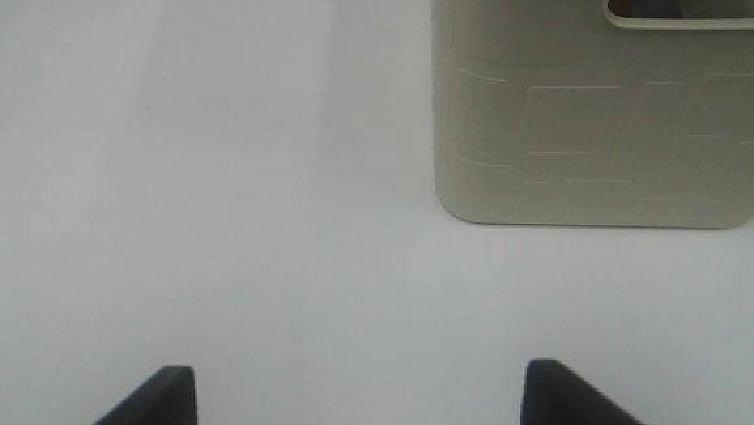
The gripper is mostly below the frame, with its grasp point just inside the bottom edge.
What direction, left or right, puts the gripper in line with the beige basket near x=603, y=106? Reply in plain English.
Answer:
Hmm, right.
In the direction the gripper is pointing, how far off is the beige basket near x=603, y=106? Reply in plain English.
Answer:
That'd be 241mm.
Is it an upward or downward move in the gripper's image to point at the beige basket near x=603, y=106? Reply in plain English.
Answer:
It has to go up to point at the beige basket near x=603, y=106.
